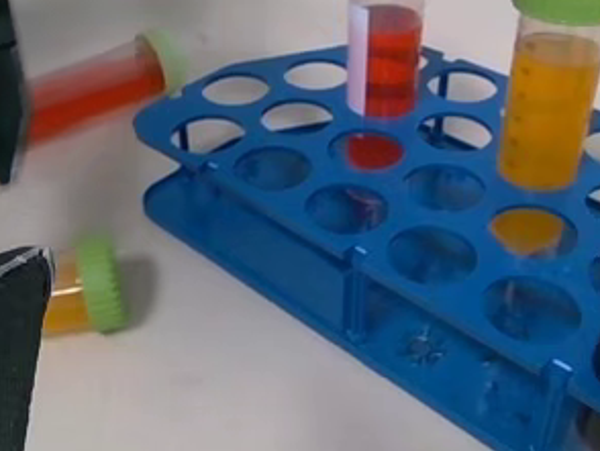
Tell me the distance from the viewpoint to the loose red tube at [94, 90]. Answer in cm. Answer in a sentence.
Judging by eye, the loose red tube at [94, 90] is 38.4cm from the camera.
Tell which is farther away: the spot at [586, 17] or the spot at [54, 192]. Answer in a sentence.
Seen from the camera, of the spot at [586, 17] and the spot at [54, 192] the further one is the spot at [54, 192].
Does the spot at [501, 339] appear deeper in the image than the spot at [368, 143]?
no
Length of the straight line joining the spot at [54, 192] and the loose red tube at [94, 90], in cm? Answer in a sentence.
From the spot at [54, 192] to the loose red tube at [94, 90] it is 6.3cm.
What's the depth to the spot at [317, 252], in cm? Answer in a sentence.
The spot at [317, 252] has a depth from the camera of 26.3cm.
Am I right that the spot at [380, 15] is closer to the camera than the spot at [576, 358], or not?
no
